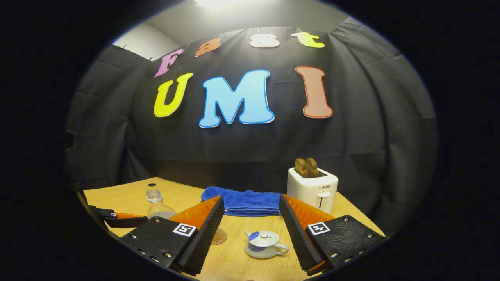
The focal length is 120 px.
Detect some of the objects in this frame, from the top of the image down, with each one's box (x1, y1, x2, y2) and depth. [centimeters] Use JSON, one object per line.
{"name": "brown letter I", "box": [295, 66, 333, 118], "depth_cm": 49.4}
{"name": "blue letter M", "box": [199, 70, 274, 128], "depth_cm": 52.5}
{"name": "yellow letter U", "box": [154, 73, 193, 117], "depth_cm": 58.3}
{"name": "white toaster", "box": [287, 168, 338, 214], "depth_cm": 26.7}
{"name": "blue towel", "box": [201, 186, 281, 217], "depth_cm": 40.6}
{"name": "clear plastic bottle", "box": [146, 190, 176, 219], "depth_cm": 13.0}

